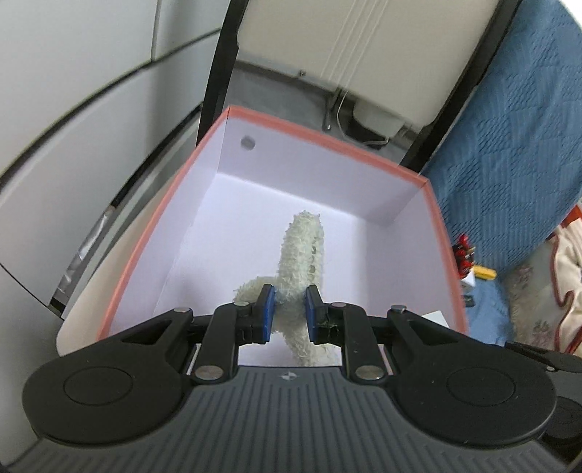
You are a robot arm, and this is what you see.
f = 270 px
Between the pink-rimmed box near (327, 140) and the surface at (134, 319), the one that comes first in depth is the surface at (134, 319).
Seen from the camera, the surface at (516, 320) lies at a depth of 425mm.
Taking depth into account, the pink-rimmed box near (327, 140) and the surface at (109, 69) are 320mm apart.
